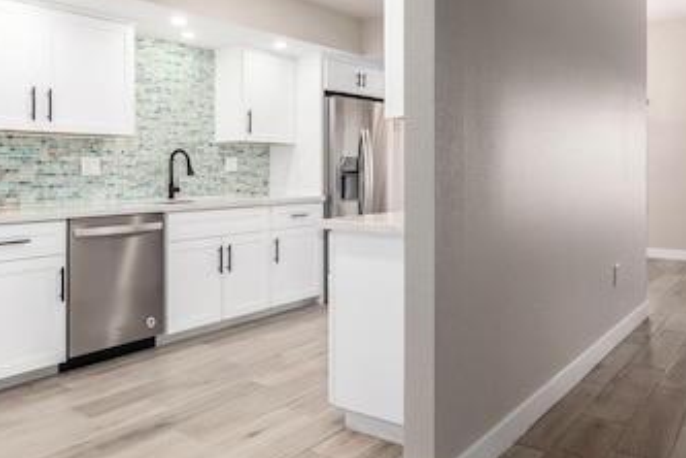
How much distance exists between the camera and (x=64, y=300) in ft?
11.7

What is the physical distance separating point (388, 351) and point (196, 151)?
290 cm

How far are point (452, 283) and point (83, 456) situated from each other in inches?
64.6

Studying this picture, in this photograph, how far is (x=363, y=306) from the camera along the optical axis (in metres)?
2.66

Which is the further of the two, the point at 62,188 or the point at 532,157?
the point at 62,188

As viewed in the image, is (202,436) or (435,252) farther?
(202,436)

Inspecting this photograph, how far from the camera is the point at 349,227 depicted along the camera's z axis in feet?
8.54

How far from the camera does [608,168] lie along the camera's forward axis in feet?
12.0

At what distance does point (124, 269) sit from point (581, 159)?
9.01ft

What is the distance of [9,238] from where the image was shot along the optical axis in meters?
3.33

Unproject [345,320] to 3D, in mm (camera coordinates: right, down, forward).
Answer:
(19, 390, 2740)

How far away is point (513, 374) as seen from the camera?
2.63m

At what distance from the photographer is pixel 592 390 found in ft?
10.3

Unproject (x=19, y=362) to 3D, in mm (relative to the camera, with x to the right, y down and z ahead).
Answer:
(-1684, 674, 3426)

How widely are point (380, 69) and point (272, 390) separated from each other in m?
3.47

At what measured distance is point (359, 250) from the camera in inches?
103

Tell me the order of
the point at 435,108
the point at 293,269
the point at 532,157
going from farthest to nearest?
the point at 293,269
the point at 532,157
the point at 435,108

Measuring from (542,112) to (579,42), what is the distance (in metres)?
0.69

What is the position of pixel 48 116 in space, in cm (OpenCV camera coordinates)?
(-175, -69, 371)

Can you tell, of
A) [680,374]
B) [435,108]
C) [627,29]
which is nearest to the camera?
[435,108]

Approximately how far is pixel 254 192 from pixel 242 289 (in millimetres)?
1163

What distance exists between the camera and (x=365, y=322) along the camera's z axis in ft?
8.73

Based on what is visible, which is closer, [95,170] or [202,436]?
[202,436]
